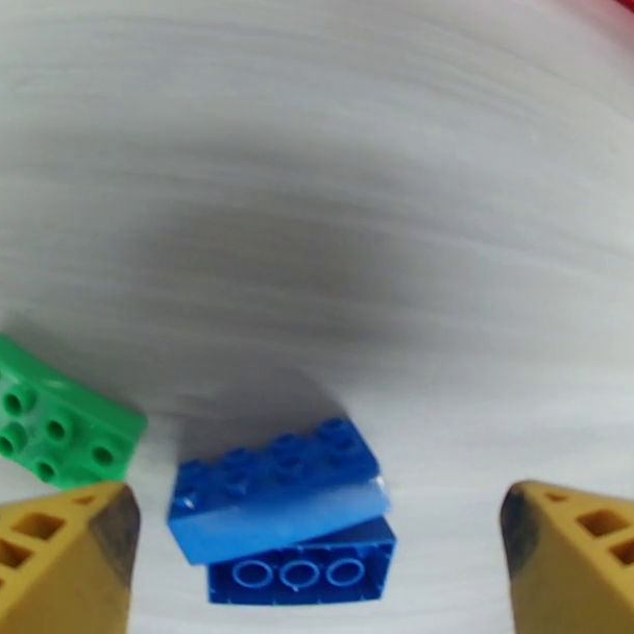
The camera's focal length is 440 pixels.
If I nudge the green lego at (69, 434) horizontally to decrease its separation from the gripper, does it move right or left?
Right.
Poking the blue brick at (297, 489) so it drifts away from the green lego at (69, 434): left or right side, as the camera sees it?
Left.
